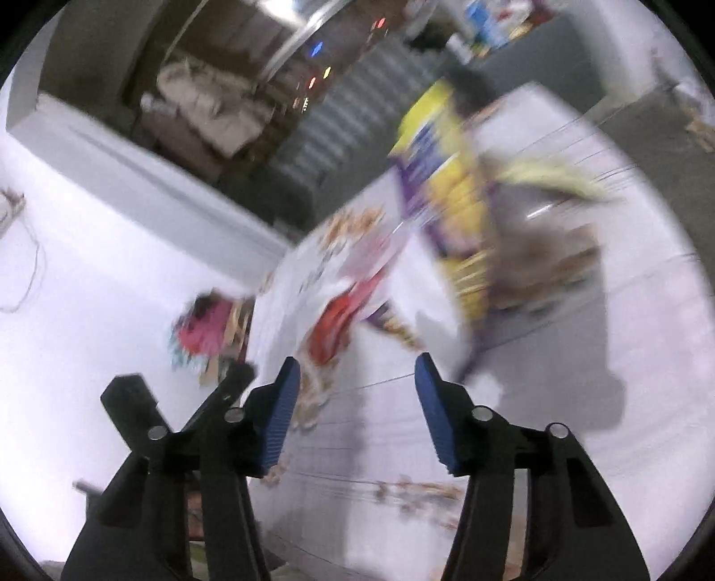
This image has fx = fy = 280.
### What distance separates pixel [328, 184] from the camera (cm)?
232 cm

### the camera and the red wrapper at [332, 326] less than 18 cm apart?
no

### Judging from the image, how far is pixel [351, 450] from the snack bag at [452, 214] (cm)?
23 cm

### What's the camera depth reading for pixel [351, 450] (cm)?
24 cm

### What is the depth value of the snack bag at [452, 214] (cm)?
18 cm

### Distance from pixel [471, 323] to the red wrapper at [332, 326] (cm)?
19 cm

